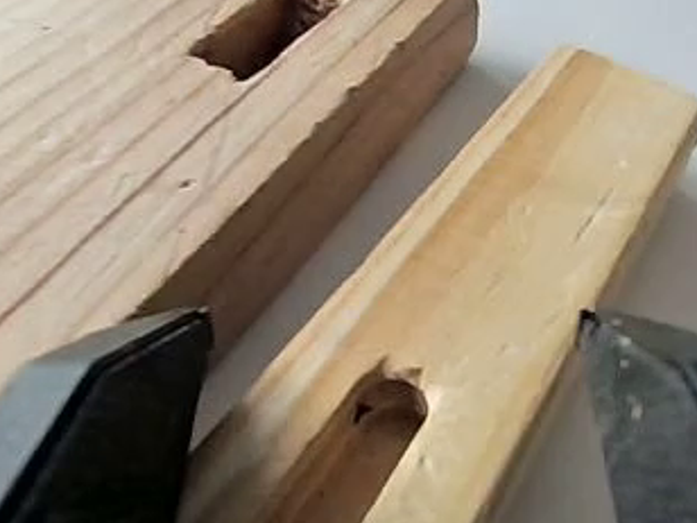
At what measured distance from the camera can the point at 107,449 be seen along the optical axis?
72 mm

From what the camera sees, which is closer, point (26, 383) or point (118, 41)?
point (26, 383)

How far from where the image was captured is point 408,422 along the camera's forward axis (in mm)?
96

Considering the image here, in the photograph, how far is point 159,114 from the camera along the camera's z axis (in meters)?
0.122

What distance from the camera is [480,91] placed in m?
0.173

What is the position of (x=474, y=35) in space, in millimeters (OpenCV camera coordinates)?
(32, -57, 174)

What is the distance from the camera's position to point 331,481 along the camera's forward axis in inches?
3.58

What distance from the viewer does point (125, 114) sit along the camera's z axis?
0.121 meters

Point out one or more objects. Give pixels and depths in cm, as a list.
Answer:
- slotted leg (455, 386): 9.4 cm

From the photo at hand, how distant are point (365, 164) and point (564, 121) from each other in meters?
0.042

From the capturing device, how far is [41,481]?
6.2cm

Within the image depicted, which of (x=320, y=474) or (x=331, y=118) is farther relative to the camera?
(x=331, y=118)

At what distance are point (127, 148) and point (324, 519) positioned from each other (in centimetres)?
6.7

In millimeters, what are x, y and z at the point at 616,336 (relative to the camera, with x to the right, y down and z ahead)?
(35, 10, 86)

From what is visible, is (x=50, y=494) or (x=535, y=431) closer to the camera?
(x=50, y=494)

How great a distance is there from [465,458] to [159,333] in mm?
42

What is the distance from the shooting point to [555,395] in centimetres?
9.5
